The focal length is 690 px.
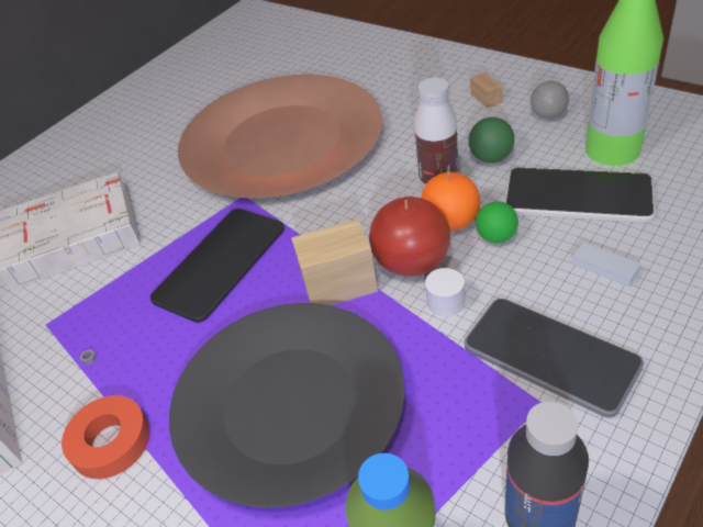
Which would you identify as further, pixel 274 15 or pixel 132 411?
pixel 274 15

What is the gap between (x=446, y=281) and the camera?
0.648 m

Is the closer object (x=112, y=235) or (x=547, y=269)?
(x=547, y=269)

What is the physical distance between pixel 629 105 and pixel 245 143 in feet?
1.504

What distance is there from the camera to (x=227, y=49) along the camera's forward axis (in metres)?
1.085

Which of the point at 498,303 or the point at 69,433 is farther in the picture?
the point at 498,303

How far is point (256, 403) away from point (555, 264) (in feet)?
1.044

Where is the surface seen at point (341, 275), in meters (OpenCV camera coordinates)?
(-0.010, 0.011, 0.659)

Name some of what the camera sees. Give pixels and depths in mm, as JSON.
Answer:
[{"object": "plate", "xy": [286, 404], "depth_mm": 606}, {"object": "box", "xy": [65, 231], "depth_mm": 773}, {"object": "bottle", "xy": [389, 495], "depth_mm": 405}, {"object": "block", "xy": [486, 89], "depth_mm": 865}]

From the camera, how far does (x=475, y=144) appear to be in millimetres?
779

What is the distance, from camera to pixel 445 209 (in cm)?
69.7

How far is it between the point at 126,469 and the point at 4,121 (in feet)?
1.894

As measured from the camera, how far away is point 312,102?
0.933m

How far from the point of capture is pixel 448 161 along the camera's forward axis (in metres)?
0.745

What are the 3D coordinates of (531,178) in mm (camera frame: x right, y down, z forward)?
(198, -94, 765)

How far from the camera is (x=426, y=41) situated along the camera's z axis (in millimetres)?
1020

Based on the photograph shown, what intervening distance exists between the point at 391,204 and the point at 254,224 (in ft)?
0.589

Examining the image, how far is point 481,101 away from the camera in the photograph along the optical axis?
2.909 ft
